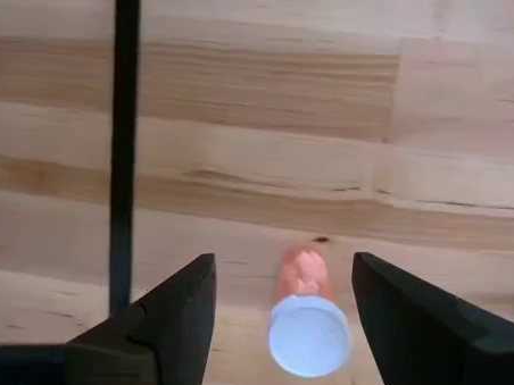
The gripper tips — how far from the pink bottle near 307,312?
18 millimetres

